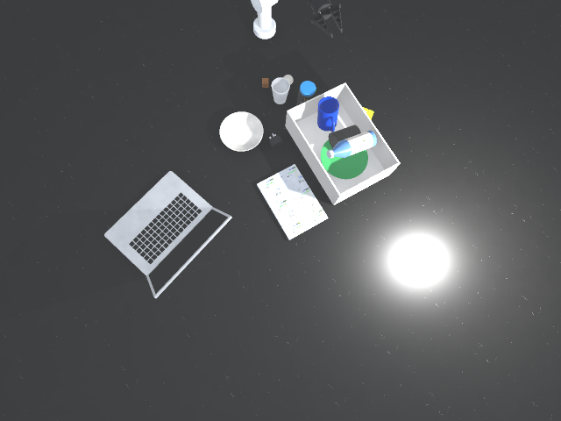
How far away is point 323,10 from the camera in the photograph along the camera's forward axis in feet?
3.900

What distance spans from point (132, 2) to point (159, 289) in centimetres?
129.7

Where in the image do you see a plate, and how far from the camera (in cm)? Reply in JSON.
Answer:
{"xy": [241, 131], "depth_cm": 140.8}

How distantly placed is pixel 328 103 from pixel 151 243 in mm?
842

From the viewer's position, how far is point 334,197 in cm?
129.2

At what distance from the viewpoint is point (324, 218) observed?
1.319 meters

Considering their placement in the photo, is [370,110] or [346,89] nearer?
[346,89]

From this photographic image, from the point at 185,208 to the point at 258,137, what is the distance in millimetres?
398

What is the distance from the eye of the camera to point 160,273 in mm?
1168

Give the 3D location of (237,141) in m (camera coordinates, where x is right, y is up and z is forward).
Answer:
(-0.170, 0.274, 1.396)

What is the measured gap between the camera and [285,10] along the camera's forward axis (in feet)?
5.160

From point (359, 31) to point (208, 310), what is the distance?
1.339m

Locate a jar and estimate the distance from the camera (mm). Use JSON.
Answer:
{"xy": [306, 92], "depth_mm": 1328}

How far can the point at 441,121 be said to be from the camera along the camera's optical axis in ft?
4.776

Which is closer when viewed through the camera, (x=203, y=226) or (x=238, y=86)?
(x=203, y=226)

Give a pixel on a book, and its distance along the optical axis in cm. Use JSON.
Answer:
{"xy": [292, 202], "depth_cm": 133.1}

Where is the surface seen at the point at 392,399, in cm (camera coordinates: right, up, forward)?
(37.6, -63.6, 117.8)

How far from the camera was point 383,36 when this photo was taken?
1555 mm

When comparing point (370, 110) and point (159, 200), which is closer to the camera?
point (159, 200)

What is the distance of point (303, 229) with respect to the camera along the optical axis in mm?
1305

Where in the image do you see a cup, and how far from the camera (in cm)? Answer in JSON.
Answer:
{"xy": [280, 88], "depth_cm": 142.7}
